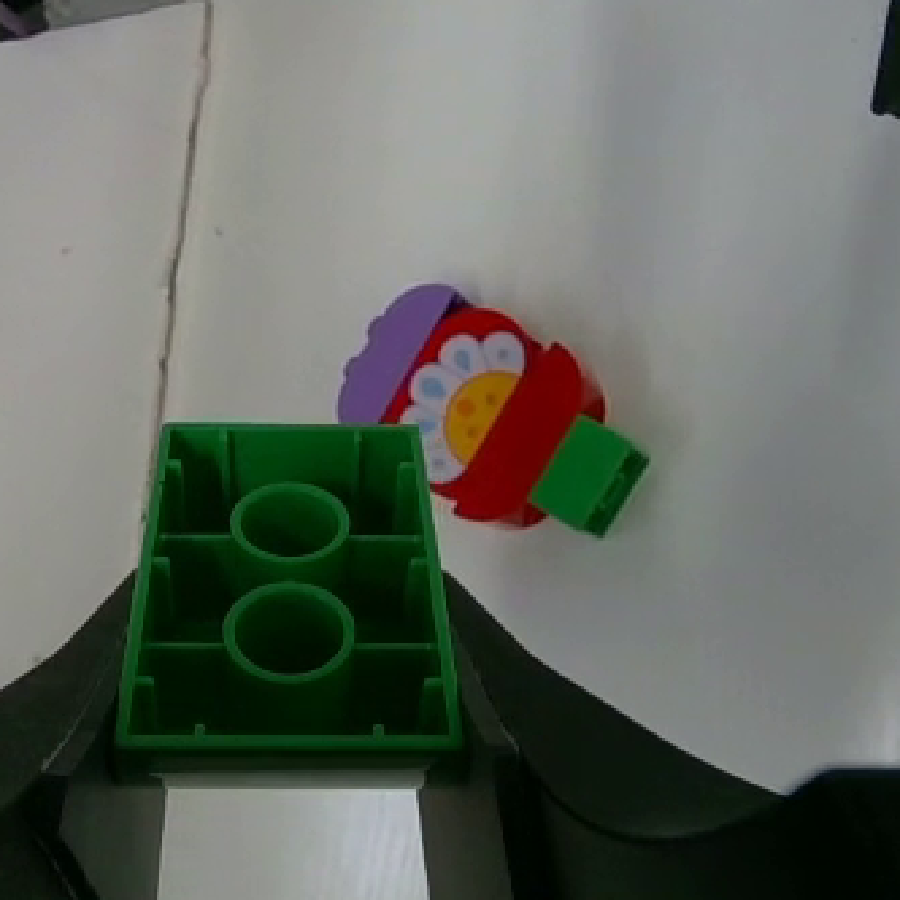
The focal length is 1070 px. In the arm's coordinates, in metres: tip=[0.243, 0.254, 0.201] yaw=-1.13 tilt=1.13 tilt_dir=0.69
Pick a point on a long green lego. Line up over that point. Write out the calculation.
Long green lego: pixel (285, 633)
Where the gripper would land: (606, 644)
Offset right in the image ≈ 0.016 m (measured in the arm's xy plane; from this camera angle, the point appears left of the landing spot)
Offset up in the image ≈ -0.005 m
Image right, in the arm's axes = (cos(yaw), sin(yaw)) = (cos(-1.13), sin(-1.13)) = (0.427, -0.904)
Image up, in the arm's axes = (-sin(yaw), cos(yaw)) = (0.904, 0.427)
Move = offset right · image right + offset up · image up = 0.016 · (0.427, -0.904) + (-0.005) · (0.904, 0.427) = (0.002, -0.017) m
Goal = tip + move = (0.243, 0.254) + (0.002, -0.017) = (0.245, 0.237) m
Distance to move = √(0.002² + (-0.017)²) = 0.017 m
Lined up to begin with (within 0.02 m)? 0.017 < 0.02, so yes
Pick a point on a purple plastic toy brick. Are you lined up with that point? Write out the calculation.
Purple plastic toy brick: pixel (406, 322)
Where the gripper would land: (606, 644)
Offset right in the image ≈ -0.053 m
Offset up in the image ≈ 0.107 m
Image right, in the arm's axes = (cos(yaw), sin(yaw)) = (cos(-1.13), sin(-1.13)) = (0.427, -0.904)
Image up, in the arm's axes = (-sin(yaw), cos(yaw)) = (0.904, 0.427)
Move = offset right · image right + offset up · image up = -0.053 · (0.427, -0.904) + 0.107 · (0.904, 0.427) = (0.074, 0.094) m
Goal = tip + move = (0.243, 0.254) + (0.074, 0.094) = (0.317, 0.348) m
Distance to move = √(0.074² + 0.094²) = 0.120 m
Lined up (within 0.02 m)? 0.120 ≥ 0.02, so no
